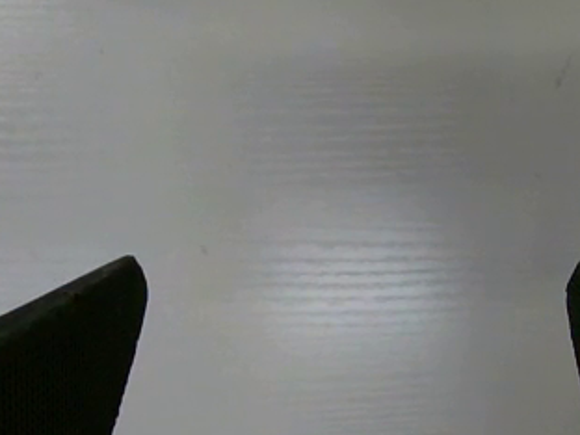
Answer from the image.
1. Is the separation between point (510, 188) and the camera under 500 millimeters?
yes
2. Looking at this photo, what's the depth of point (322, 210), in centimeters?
I'd say 28 centimeters.
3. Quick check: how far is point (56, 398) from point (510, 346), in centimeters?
Straight line: 23 centimeters.
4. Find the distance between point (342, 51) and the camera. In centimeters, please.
26 centimeters from the camera.
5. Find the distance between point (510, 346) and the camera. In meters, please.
0.31 meters.
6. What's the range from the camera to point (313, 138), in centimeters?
It's 27 centimeters away.
